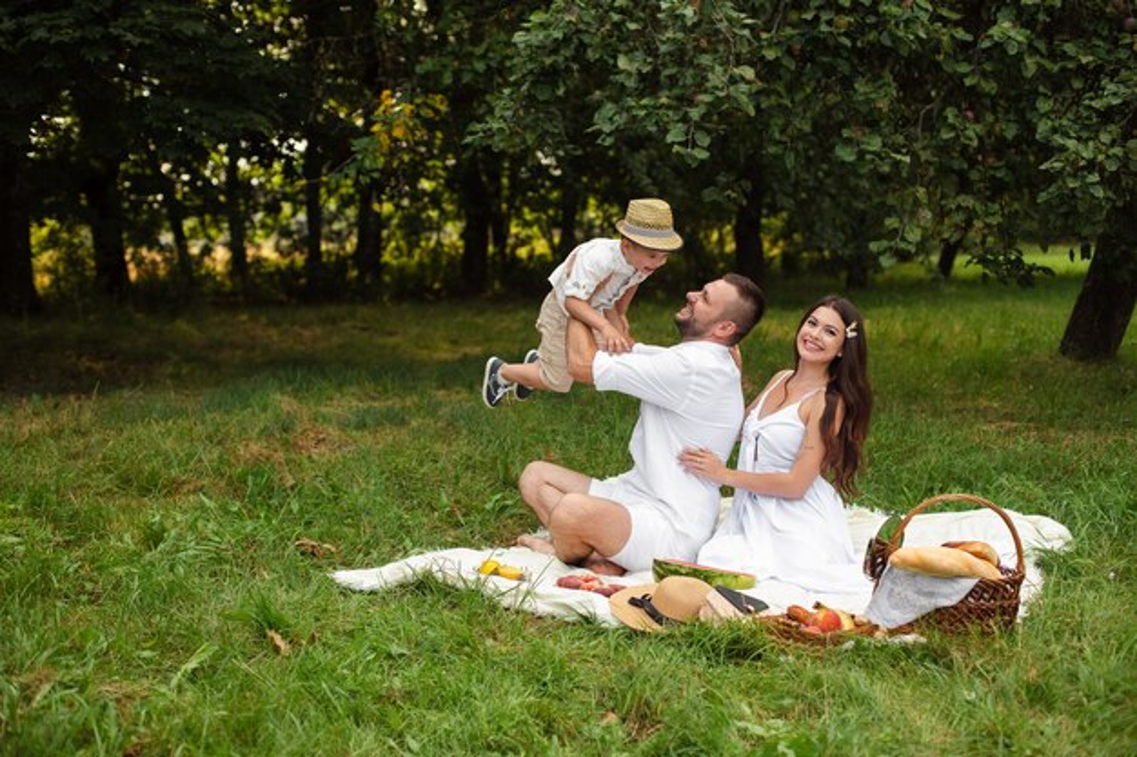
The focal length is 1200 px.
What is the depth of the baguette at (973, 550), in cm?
465.2
